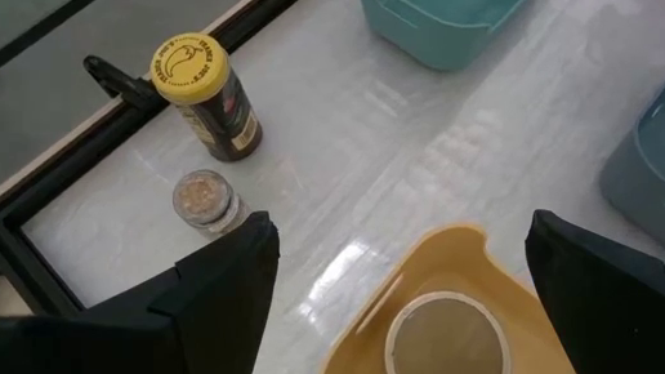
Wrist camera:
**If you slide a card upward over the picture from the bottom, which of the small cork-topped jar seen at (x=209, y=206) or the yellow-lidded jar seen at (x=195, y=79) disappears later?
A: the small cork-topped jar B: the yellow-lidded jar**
B

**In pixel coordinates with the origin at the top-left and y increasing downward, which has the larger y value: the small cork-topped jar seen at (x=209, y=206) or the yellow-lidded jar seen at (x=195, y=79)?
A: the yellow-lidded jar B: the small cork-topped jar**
B

